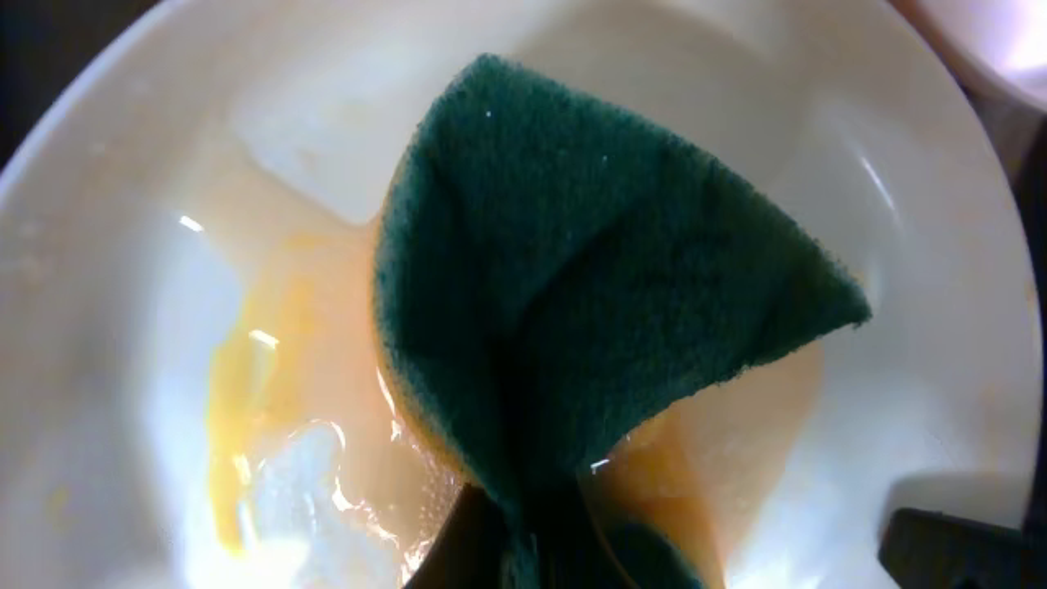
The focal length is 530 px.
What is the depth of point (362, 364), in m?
0.091
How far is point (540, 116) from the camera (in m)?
0.093
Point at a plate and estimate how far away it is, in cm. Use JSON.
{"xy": [802, 84], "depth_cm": 10.1}
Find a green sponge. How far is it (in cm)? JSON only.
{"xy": [597, 277], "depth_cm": 9.9}
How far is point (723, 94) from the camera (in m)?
0.098
